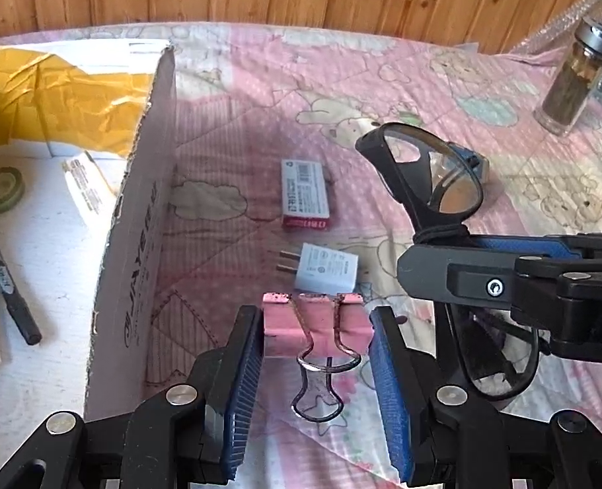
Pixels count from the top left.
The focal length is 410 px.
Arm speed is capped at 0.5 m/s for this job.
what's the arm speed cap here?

0.5 m/s

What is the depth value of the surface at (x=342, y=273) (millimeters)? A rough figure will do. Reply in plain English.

Looks like 283 millimetres.

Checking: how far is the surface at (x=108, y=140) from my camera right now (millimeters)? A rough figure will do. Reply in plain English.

I'd estimate 314 millimetres.

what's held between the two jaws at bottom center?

a pink binder clip

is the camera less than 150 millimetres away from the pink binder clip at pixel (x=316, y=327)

yes

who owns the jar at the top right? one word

Unknown

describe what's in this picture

A gripper holds a pink binder clip over a patterned pink quilt, with a second gripper and black-framed glasses on the right, small boxes and a white plug adapter in the middle, and an open white box on the left.

